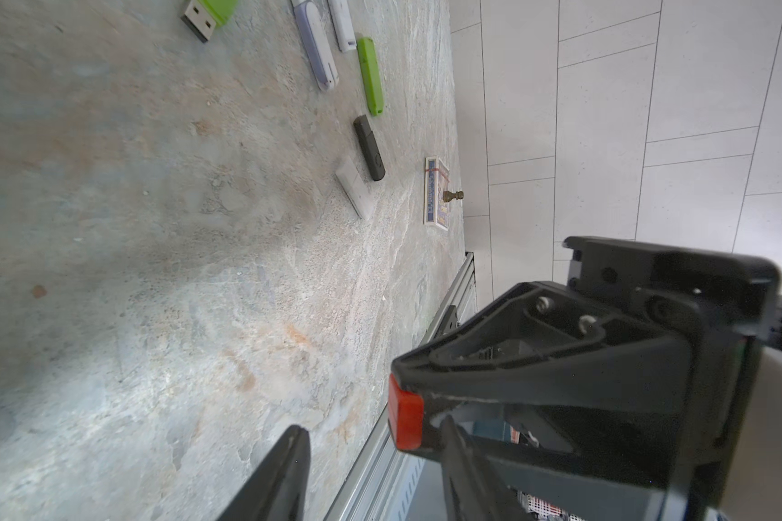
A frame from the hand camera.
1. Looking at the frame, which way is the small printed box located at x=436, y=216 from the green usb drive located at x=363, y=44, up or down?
Down
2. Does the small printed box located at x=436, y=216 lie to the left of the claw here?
No
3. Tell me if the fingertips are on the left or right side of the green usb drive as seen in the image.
Right
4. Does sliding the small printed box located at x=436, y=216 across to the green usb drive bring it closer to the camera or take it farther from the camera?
Closer
